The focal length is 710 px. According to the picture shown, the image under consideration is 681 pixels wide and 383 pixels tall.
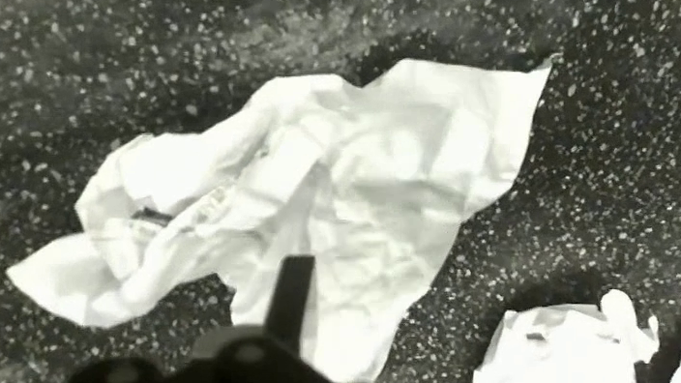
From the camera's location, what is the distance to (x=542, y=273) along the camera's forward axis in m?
0.289

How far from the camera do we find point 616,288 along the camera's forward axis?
30.0 centimetres

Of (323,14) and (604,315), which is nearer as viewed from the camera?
(323,14)

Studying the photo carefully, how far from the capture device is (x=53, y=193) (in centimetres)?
23.8

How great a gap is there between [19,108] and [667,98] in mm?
219

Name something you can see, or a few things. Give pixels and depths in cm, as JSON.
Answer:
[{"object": "small wad", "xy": [565, 371], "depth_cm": 28.1}]

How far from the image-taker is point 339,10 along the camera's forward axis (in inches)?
8.62

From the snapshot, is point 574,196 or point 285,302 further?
point 574,196

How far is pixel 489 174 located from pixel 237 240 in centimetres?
7.8

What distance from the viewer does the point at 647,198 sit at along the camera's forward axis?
276 millimetres

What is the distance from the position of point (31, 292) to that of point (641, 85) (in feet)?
0.696

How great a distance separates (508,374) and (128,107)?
0.588 ft

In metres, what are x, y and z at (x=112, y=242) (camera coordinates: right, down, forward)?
(-0.065, 0.015, 0.207)

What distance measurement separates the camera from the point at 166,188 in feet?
0.693

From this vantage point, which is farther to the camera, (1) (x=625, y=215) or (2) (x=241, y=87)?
(1) (x=625, y=215)

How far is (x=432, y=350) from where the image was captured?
30.3cm

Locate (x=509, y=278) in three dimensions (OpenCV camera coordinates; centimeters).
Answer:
(6.9, 3.5, 28.8)

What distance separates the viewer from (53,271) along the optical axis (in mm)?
214
